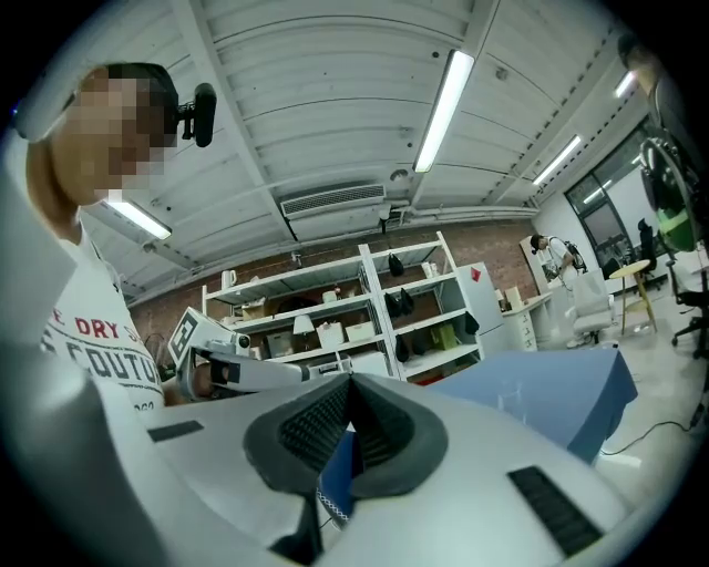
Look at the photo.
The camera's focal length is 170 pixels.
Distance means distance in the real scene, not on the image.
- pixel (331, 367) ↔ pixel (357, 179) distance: 212 centimetres
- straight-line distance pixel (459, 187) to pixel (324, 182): 224 centimetres
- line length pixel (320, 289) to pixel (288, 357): 100 centimetres
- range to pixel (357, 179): 187 centimetres
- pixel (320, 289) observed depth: 220 centimetres
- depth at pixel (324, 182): 179 centimetres
